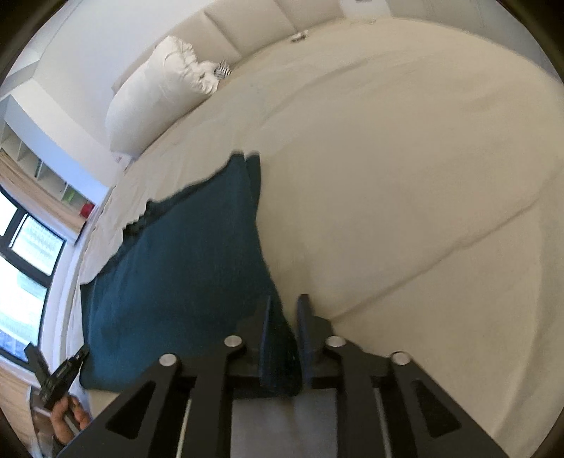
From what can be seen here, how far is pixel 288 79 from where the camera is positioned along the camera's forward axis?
0.40m

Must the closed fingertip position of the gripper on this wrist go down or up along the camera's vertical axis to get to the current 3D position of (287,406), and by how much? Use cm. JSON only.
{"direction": "down", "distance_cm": 5.9}

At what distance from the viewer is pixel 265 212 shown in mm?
188

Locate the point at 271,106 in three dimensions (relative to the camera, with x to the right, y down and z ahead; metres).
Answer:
(-0.019, -0.242, 0.330)

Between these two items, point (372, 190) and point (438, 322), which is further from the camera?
point (372, 190)

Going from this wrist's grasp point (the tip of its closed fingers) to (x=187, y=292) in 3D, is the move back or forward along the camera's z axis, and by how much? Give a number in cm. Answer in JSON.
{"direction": "forward", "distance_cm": 4.5}

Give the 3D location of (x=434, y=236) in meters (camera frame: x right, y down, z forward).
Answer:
(0.096, -0.004, 0.111)

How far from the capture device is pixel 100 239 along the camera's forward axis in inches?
20.74

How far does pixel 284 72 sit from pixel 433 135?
48.7 centimetres

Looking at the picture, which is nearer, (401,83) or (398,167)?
(398,167)

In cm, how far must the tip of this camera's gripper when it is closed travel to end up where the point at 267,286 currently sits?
1.8

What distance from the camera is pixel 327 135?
20.9 cm

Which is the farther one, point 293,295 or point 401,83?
point 401,83

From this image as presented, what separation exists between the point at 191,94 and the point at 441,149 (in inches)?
41.49

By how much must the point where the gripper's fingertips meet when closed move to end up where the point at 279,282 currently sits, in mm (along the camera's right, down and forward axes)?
(-3, -9, 18)

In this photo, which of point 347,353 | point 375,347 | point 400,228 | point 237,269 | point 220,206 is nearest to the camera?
point 347,353

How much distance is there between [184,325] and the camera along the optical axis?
0.523ft

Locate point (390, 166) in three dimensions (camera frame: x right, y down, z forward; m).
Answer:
(0.088, -0.063, 0.153)

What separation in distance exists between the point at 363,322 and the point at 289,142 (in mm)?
206

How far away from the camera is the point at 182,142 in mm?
511

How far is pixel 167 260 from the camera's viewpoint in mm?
212

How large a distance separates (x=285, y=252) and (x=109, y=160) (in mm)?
2235

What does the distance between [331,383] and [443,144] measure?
20.2 centimetres

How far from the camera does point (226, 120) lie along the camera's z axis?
1.329 feet

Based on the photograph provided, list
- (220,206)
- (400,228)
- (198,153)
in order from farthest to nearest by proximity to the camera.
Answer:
1. (198,153)
2. (220,206)
3. (400,228)

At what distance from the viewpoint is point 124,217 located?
0.46m

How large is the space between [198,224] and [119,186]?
0.90 m
